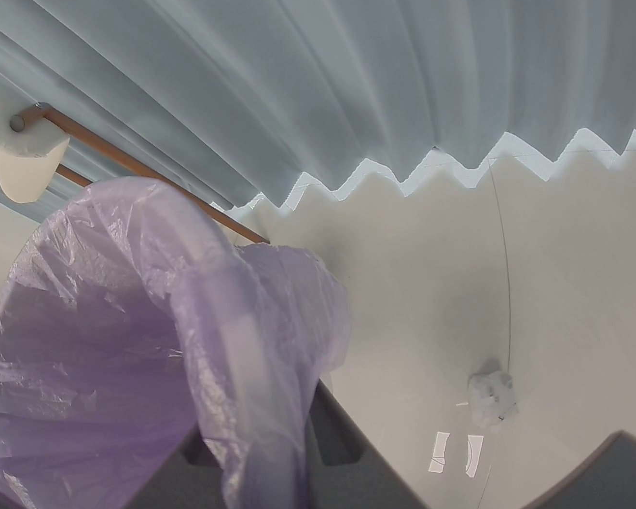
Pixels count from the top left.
The image puts the point at [99, 94] at a depth of 39.1 centimetres.
The point at [302, 215] appears at a camera distance of 76.3 centimetres.
The point at [249, 217] is at a depth of 88.1 centimetres.
The image puts the point at [467, 300] at a depth of 48.2 centimetres.
As the crow flies, the point at [185, 43] to the point at [302, 215] is 55.3 centimetres.
The distance of the point at [440, 43] from the point at [502, 247] is about 40.2 centimetres.
Of the point at [185, 43] and the point at [440, 43], the one sitting further away is the point at [185, 43].
